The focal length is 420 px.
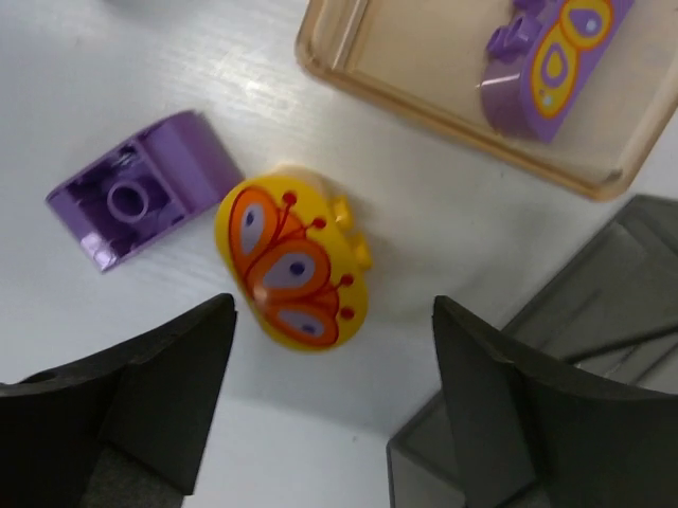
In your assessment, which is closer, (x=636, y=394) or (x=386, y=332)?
(x=636, y=394)

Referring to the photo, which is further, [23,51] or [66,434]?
[23,51]

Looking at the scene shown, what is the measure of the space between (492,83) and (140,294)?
15.5 cm

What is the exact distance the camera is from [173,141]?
0.13 meters

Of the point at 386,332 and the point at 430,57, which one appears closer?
the point at 430,57

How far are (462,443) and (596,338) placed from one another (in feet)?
0.33

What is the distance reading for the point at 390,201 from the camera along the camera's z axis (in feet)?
0.52

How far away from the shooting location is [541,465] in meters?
0.07

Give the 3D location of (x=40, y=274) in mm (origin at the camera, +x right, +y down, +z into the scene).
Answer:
(-124, 10, 166)

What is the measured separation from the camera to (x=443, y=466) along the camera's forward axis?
0.19 metres

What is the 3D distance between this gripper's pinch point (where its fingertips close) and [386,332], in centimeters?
3.7

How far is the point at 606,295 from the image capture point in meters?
0.17

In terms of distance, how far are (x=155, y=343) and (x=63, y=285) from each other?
0.10m

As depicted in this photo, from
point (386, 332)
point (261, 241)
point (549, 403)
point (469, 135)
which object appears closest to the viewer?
point (549, 403)

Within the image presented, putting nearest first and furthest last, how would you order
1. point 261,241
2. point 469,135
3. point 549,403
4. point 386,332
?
point 549,403, point 261,241, point 469,135, point 386,332

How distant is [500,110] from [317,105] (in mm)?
62

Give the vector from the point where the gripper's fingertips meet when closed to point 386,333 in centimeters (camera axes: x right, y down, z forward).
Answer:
(2.2, 1.6, 2.5)

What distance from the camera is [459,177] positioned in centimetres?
15.6

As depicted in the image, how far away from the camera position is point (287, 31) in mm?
141

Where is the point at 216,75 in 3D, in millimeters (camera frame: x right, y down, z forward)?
(-46, -61, 145)

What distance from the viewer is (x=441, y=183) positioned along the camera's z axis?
0.512 ft

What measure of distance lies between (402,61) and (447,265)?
0.08 metres

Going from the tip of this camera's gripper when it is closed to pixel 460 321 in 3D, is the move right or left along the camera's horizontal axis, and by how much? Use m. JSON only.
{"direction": "right", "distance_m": 0.037}

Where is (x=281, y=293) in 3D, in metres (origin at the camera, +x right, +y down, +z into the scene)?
(-0.022, 0.014, 0.135)

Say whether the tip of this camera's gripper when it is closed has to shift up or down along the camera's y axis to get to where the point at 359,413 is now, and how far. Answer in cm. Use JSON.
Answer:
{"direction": "down", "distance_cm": 5.4}

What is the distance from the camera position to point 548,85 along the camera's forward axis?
114mm

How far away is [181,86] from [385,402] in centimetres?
15.2
